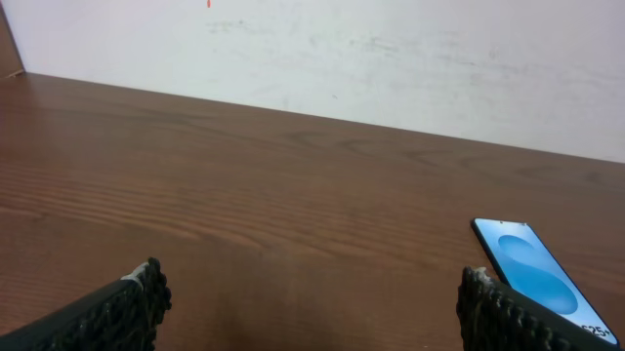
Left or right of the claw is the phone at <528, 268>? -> right
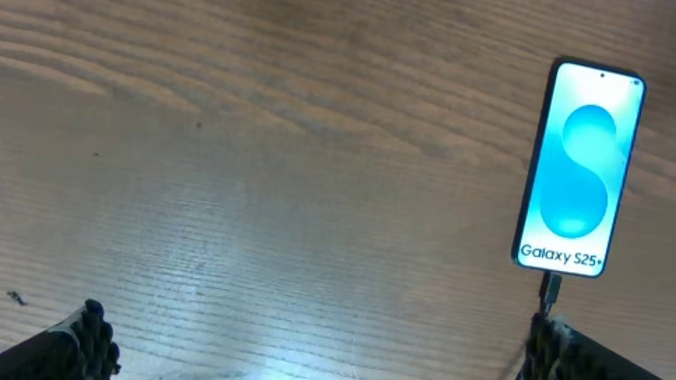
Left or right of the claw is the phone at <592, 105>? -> right
